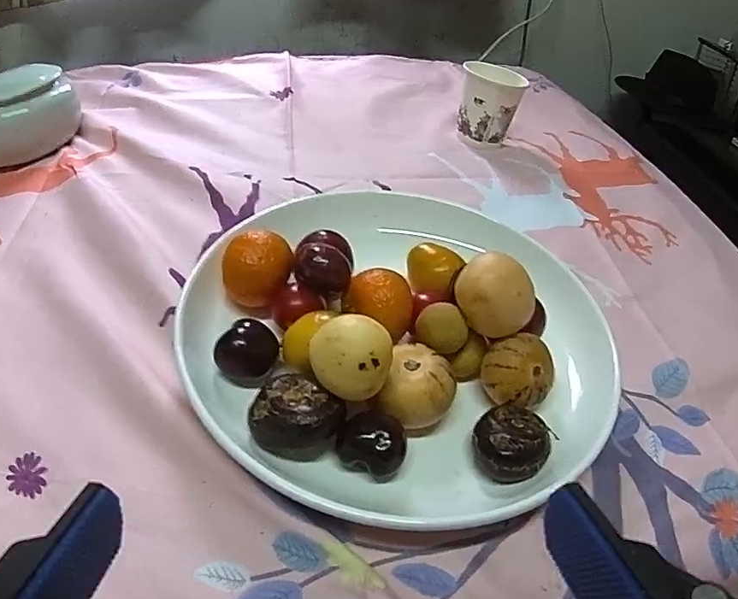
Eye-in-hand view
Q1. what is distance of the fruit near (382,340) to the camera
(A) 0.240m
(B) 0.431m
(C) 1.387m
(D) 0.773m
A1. A

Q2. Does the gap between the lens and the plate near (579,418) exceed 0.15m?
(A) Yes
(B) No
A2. A

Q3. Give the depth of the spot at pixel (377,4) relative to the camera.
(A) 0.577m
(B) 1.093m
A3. B

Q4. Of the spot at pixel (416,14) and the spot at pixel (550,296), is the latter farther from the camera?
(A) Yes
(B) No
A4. B

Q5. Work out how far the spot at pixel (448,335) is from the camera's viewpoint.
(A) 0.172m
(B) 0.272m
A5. B

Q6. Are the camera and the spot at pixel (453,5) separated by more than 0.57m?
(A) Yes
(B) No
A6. A

